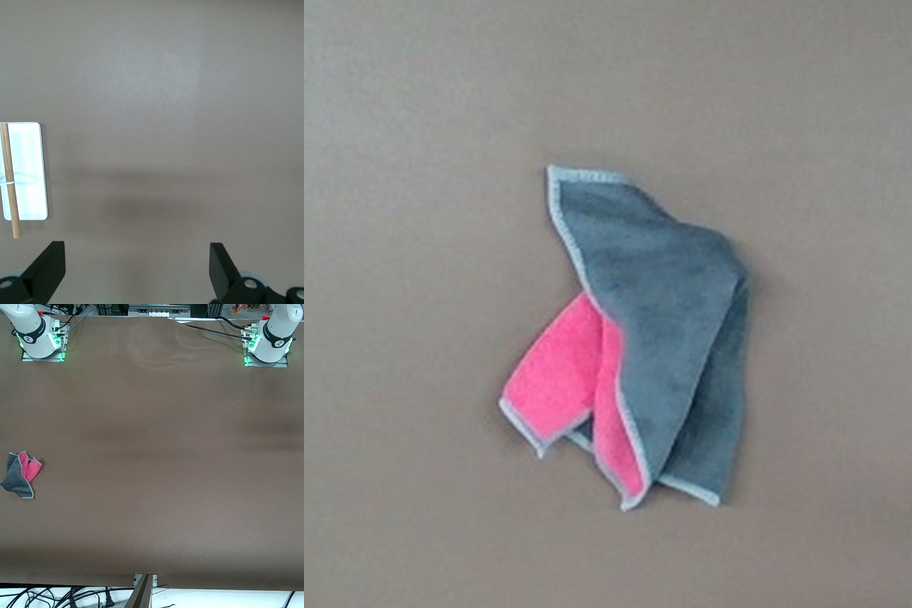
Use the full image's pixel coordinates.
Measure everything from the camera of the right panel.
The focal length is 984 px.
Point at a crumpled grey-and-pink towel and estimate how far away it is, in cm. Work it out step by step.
Position in the image: (642, 335)
Edges: (608, 479), (663, 210)
Span in pixels = √((663 - 608)² + (479 - 210)²) = 275 px
Actual span ≈ 15.7 cm
Distance = focal length × actual span / span in pixels = 984 × 15.7 / 275 = 56.2 cm
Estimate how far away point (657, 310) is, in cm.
53.1
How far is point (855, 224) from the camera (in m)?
0.561
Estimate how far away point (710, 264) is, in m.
0.529
